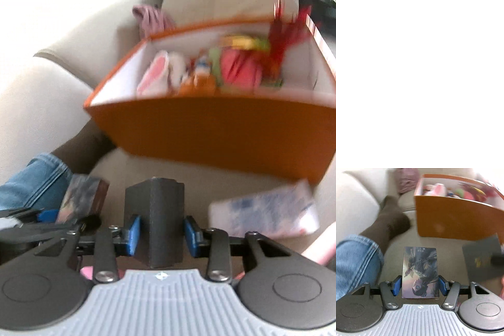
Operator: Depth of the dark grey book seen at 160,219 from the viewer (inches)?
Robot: Depth: 4.9 inches.
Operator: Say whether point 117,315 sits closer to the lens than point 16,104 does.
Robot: Yes
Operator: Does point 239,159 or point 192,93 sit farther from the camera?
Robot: It's point 239,159.
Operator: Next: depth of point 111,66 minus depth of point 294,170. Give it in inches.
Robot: About 11.6 inches further away.
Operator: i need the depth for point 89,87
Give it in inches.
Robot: About 16.9 inches from the camera.
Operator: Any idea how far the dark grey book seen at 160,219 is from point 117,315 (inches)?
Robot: Around 3.4 inches.
